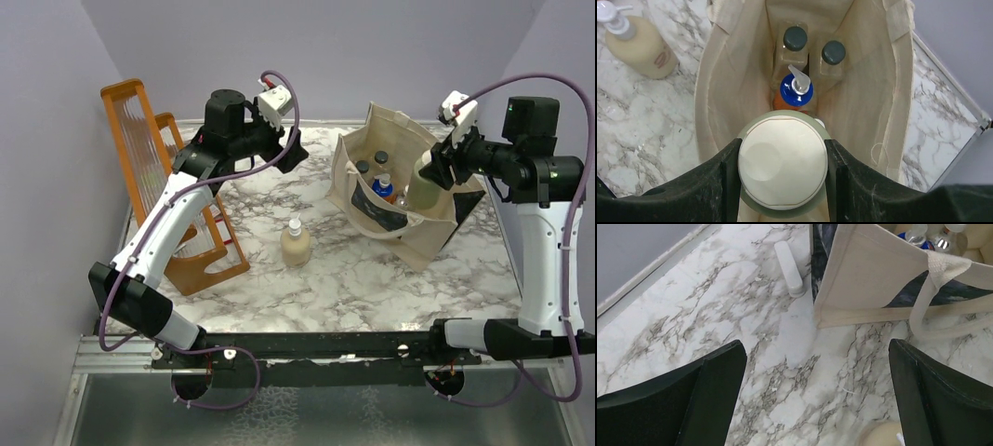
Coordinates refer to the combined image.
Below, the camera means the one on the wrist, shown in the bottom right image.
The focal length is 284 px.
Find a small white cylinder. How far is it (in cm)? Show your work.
Pixel: (789, 268)
Endpoints: (778, 242), (799, 296)
Apparent size = √((799 - 778)² + (296 - 242)²) = 58 px
True size ≈ 10.7 cm
Distance = focal length · true size / apparent size = 284 · 10.7 / 58 = 52.4 cm
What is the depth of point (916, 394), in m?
0.105
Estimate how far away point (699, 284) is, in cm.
52.6
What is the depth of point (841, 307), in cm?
44.6
